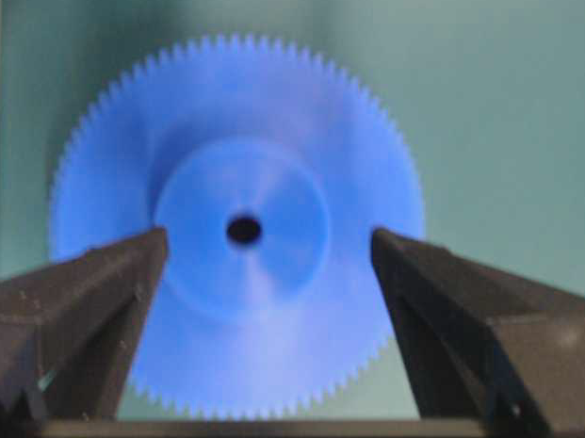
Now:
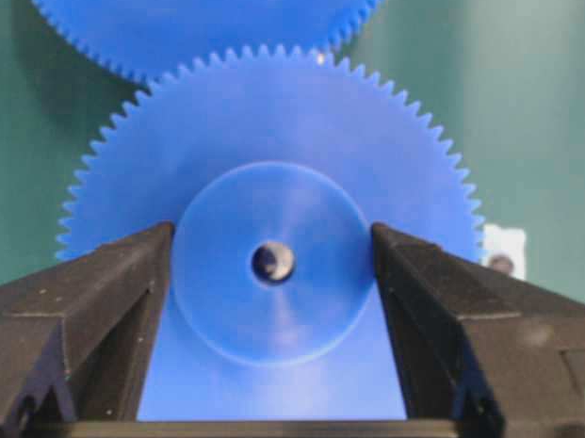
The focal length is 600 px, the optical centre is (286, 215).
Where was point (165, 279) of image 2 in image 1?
moved
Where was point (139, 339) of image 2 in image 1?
moved
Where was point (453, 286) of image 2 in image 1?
on the gripper
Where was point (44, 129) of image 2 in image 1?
out of view
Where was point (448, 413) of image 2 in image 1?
on the gripper
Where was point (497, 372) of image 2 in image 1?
on the gripper
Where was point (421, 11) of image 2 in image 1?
out of view
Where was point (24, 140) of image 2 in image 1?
out of view
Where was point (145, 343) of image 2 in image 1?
moved
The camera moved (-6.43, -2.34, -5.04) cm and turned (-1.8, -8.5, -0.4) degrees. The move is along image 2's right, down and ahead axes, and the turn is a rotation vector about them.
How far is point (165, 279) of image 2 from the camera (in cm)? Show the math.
Same point in image 1: it moved, so can't triangulate
Depth by eye ≈ 15.8 cm
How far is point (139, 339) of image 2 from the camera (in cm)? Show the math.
Same point in image 1: it moved, so can't triangulate
Depth by eye ≈ 14.2 cm
